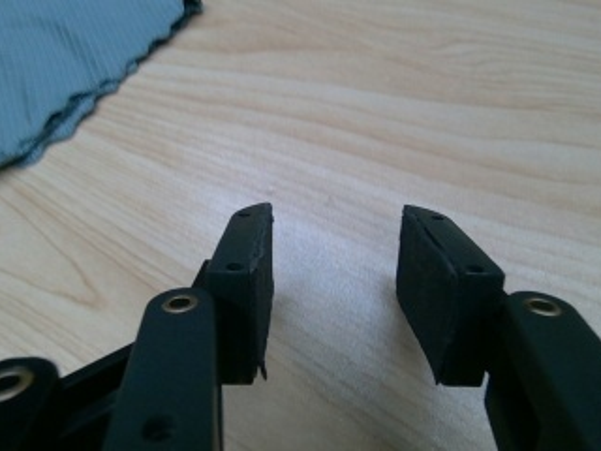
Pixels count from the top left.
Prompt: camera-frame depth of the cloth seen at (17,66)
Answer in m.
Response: From where the picture was taken, the cloth seen at (17,66) is about 0.176 meters away.

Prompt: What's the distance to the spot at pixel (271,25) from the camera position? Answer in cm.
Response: The camera sees the spot at pixel (271,25) at a depth of 18.5 centimeters.

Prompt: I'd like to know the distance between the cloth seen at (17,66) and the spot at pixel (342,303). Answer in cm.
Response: Measured in 3D, the distance from the cloth seen at (17,66) to the spot at pixel (342,303) is 17.4 centimeters.

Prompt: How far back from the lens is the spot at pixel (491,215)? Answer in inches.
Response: The range from the camera to the spot at pixel (491,215) is 4.9 inches.

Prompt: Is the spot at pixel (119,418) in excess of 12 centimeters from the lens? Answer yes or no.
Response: No

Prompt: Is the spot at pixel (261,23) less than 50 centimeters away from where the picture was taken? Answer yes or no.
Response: Yes

